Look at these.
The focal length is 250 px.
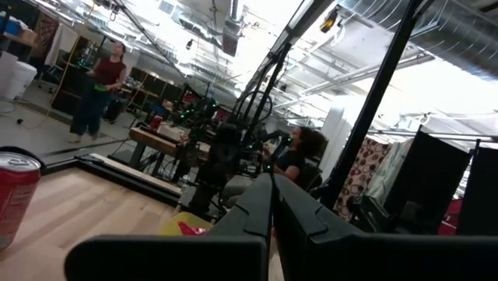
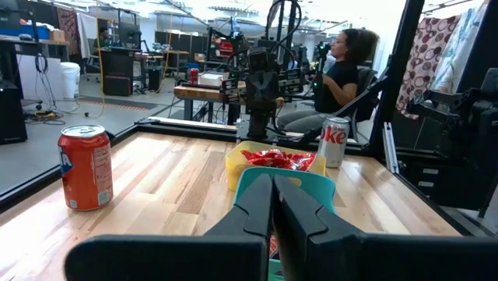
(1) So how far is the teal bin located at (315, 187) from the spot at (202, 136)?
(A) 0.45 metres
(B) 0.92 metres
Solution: A
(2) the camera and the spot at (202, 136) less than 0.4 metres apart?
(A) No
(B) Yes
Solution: A
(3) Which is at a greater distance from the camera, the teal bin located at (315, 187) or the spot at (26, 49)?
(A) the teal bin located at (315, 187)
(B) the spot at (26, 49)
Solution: B
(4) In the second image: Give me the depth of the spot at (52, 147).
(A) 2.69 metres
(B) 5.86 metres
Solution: A
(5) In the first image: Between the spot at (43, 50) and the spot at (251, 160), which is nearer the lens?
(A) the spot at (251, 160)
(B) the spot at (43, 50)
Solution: A
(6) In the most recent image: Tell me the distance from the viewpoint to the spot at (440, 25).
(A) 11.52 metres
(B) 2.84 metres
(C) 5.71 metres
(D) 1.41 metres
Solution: B
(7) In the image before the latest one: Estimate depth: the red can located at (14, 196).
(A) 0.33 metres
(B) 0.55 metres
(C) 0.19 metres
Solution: A
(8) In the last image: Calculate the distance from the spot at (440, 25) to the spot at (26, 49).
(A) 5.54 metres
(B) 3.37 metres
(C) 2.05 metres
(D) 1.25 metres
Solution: A
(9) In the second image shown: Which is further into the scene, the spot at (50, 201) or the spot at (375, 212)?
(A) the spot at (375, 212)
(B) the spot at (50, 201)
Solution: A
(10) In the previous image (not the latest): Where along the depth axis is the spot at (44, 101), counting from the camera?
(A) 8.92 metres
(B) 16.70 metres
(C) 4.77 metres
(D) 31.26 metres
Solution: C
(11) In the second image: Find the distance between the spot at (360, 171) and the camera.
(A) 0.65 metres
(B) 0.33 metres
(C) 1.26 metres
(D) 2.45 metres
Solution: A
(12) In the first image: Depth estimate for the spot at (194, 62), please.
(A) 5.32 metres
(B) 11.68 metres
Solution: A
